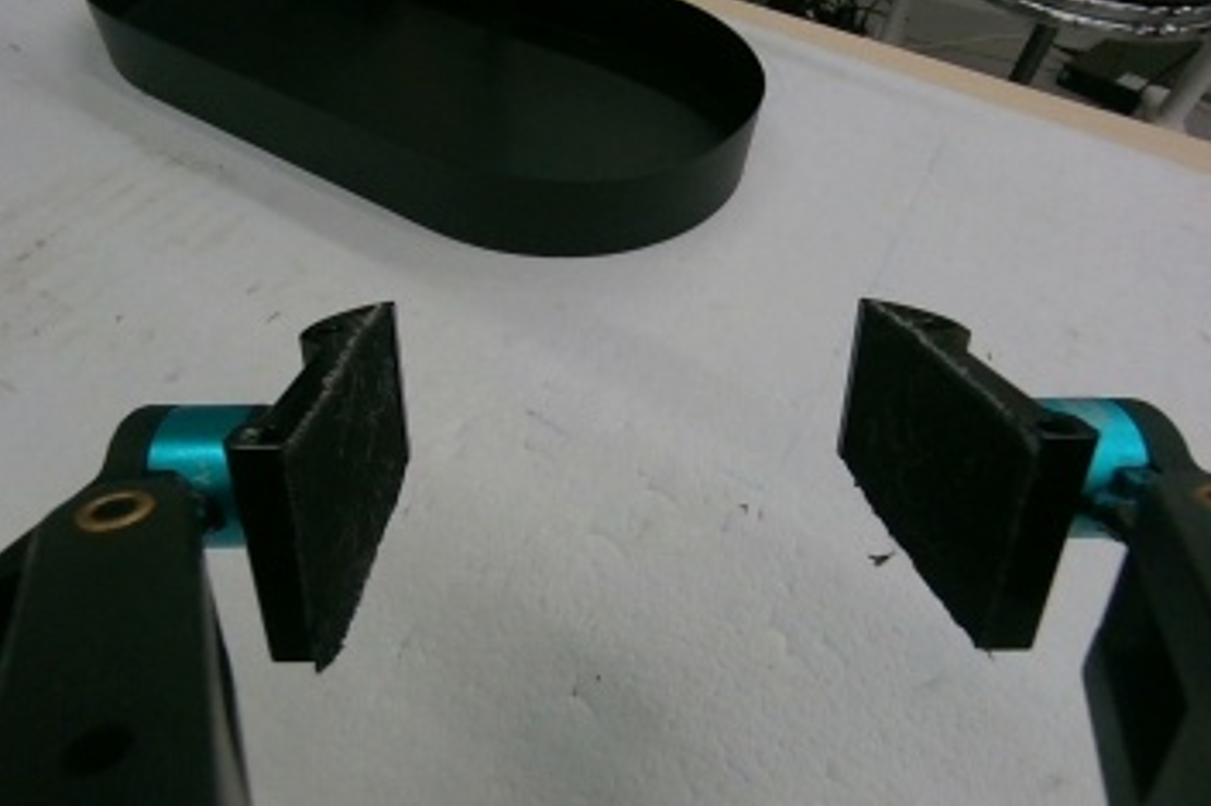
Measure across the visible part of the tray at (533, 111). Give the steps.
Actual size ≈ 20.5 cm
Edge pixels: (210, 120), (753, 120)
Size in the image = 753 - 210 = 543 px
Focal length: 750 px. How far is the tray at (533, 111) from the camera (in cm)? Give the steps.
Distance = focal length * actual size / size in the image = 750 * 20.5 / 543 = 28.3 cm
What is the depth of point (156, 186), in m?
0.26
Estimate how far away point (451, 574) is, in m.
0.17
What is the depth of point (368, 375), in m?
0.10
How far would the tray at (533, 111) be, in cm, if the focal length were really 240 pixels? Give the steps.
Distance = focal length * actual size / size in the image = 240 * 20.5 / 543 = 9.1 cm
